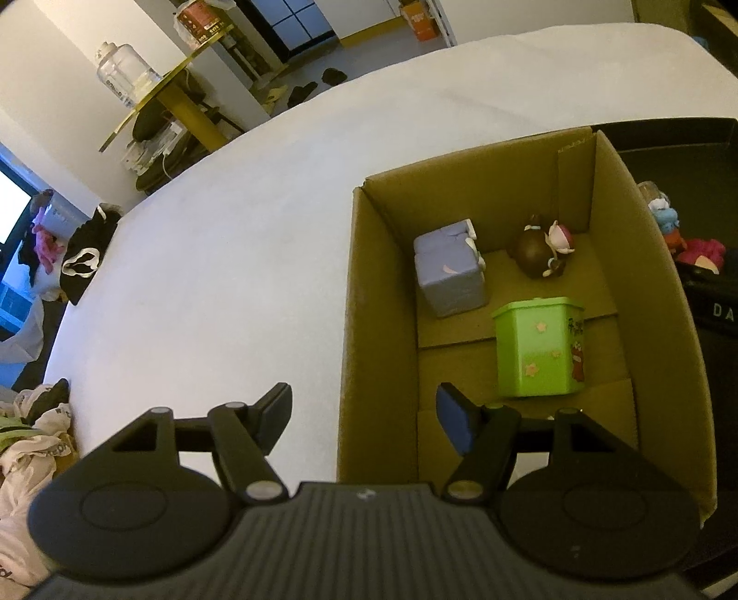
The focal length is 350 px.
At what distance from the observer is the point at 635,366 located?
15.0 cm

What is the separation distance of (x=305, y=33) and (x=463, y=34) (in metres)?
2.06

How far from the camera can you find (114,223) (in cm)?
94.0

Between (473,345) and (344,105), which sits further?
(344,105)

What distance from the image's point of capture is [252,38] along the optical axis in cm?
226.4

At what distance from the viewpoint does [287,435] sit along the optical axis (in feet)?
0.86

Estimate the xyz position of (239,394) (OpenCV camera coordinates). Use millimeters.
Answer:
(-121, 84, 309)

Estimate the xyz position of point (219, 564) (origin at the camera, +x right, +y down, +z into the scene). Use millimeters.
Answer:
(-22, 39, 37)

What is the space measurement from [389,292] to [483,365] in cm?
7.7

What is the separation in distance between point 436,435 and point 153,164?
162.1 cm

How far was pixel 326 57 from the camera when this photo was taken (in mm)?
2125

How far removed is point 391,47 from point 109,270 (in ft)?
6.63

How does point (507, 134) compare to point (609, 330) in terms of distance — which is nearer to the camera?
point (609, 330)

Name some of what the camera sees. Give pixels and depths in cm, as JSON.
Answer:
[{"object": "green tin", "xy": [537, 346], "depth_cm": 15.7}, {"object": "brown figurine", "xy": [542, 249], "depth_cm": 19.7}, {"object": "lilac cube", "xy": [449, 273], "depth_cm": 20.1}, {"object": "box", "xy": [369, 295], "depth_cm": 18.1}, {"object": "white bed", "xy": [221, 240], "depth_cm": 46.5}]

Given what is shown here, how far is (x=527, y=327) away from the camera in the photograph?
0.530ft

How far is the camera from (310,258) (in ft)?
1.15

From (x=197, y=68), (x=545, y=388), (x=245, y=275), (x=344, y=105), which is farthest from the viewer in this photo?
(x=197, y=68)

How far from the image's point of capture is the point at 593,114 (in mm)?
265
